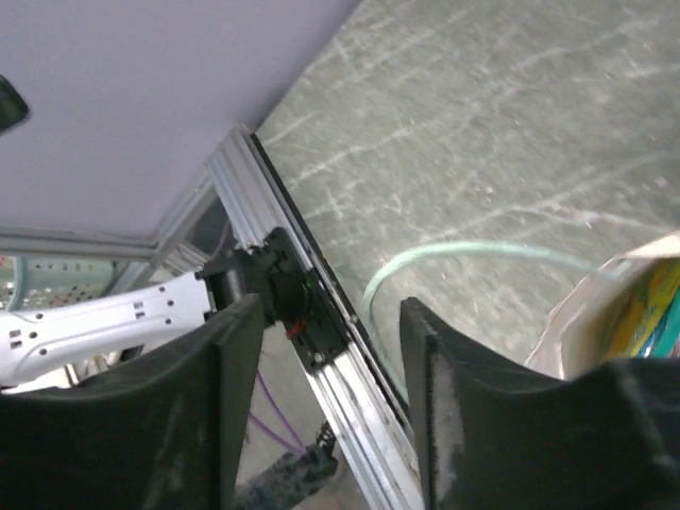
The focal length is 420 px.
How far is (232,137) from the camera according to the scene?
66.0cm

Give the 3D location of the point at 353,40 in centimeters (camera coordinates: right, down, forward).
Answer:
(0.7, -27.7, 54.5)

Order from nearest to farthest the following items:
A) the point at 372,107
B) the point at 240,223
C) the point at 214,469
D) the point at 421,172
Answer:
the point at 214,469
the point at 421,172
the point at 372,107
the point at 240,223

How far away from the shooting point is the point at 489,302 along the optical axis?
425 mm

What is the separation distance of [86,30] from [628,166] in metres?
0.556

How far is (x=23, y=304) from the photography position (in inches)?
28.08

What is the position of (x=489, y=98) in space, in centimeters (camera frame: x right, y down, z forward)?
(14.9, -16.2, 43.8)

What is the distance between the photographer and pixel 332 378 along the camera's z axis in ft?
1.722

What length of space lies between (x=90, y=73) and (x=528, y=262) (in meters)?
0.527

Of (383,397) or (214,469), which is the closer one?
(214,469)

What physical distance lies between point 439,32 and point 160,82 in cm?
35.1

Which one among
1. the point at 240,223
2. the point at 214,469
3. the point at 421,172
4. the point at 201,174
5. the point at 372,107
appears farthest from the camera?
the point at 201,174

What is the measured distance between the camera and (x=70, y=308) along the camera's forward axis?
1.289ft

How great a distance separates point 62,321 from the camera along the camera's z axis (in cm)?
38.5

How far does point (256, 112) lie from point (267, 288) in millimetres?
328

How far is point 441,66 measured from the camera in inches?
18.59

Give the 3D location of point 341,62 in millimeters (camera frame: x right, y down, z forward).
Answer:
(-8, -253, 554)

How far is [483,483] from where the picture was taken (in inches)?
2.70

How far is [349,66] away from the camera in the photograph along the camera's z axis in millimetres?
547

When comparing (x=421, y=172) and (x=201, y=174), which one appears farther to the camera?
(x=201, y=174)

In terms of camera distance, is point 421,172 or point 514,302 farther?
point 421,172

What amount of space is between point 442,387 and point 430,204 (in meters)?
0.393

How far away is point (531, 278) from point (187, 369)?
38.4 centimetres
